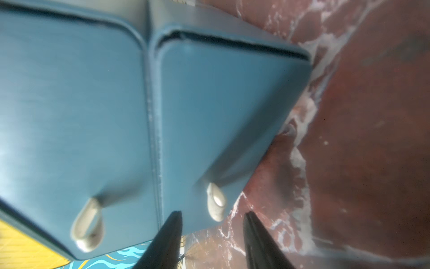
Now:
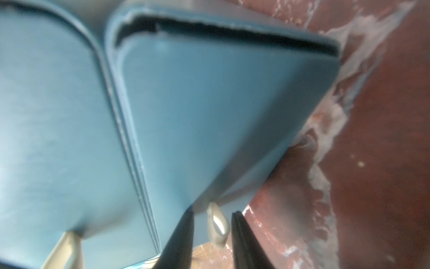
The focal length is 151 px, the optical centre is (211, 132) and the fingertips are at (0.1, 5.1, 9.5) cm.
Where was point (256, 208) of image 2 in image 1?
[249, 192]
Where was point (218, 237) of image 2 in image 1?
[216, 208]
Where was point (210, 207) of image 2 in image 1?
[210, 187]
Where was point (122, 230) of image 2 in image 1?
[134, 202]
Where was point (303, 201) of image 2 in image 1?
[285, 178]
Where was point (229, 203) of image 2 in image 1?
[227, 185]
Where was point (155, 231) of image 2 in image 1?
[161, 208]
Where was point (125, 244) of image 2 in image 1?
[134, 218]
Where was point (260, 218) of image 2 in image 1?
[252, 200]
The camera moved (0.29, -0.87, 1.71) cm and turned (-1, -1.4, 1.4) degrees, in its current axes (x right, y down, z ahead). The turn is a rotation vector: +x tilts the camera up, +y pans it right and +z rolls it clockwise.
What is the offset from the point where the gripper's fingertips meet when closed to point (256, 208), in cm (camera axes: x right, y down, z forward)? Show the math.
Match in image 1: (249, 192)
Lens distortion: small
Corrected for the turn = (249, 192) rotated by (1, 1.4, -1.4) degrees = (254, 188)
Disparity in y = 188 - 208 = -20 px
Pixels from centre = 188 - 132 = 56 px
Depth = (focal length * move down - pixels from centre * move ahead) / disparity = (151 * (-0.87) - 56 * 1.71) / (-20) = (-131.37 - 95.76) / (-20) = -227.13 / (-20) = 11.4 cm
Right of the camera: about 3.4 cm
Down from the camera: about 5.3 cm
From the fingertips = (right, down, depth) - fingertips = (3.4, 5.3, 11.4) - (0.1, 5.1, 9.5) = (3.3, 0.2, 1.9) cm
Would the fingertips close on that exact spot? no
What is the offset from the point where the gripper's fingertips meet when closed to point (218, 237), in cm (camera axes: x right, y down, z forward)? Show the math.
Match in image 1: (216, 208)
Lens distortion: small
Corrected for the turn = (216, 208) rotated by (1, 1.4, -1.4) degrees = (221, 205)
Disparity in y = 205 - 237 = -32 px
Pixels from centre = 205 - 132 = 73 px
Depth = (focal length * move down - pixels from centre * move ahead) / disparity = (151 * (-0.87) - 73 * 1.71) / (-32) = (-131.37 - 124.83) / (-32) = -256.2 / (-32) = 8.0 cm
Right of the camera: about 0.4 cm
Down from the camera: about 5.2 cm
From the fingertips = (right, down, depth) - fingertips = (0.4, 5.2, 8.0) - (0.1, 5.1, 9.5) = (0.3, 0.1, -1.5) cm
Would the fingertips close on that exact spot? yes
